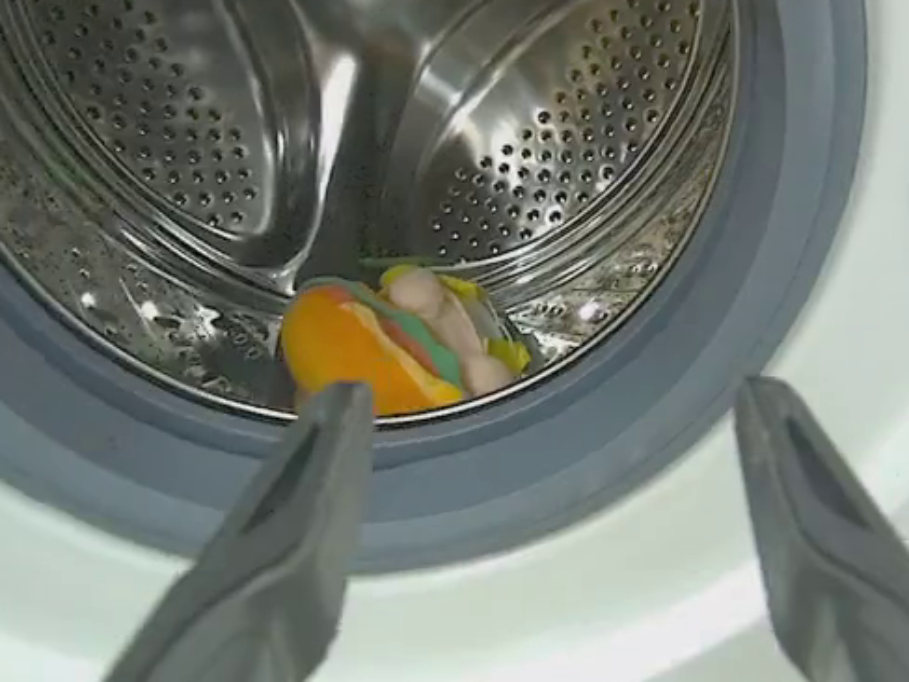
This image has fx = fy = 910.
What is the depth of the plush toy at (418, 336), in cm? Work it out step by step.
True span ≈ 13.5 cm
Endpoints: (285, 361), (501, 322)
Span in pixels = √((501 − 285)² + (361 − 322)²) = 219 px
Distance from the camera = focal length × true span ÷ span in pixels = 910 × 13.5 ÷ 219 = 56.1 cm
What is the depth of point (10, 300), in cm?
36.3
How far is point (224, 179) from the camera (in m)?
0.64
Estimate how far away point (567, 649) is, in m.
0.40
